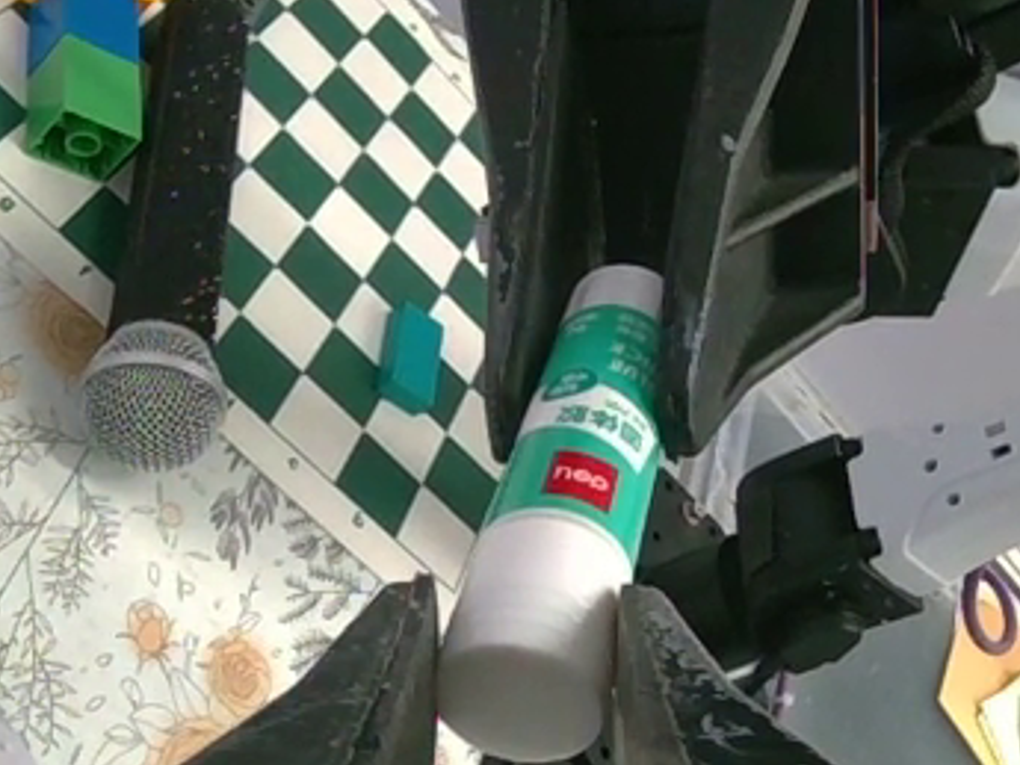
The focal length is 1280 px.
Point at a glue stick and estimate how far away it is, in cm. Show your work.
Location: (557, 544)
Opposite edges: (497, 497), (642, 528)
Size in the image = √((642 − 497)² + (528 − 497)²) = 148 px
Physical size ≈ 1.8 cm
Depth = focal length × physical size / size in the image = 1280 × 1.8 / 148 = 15.6 cm
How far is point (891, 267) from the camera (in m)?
0.340
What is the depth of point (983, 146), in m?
0.341
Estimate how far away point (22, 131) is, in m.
0.492
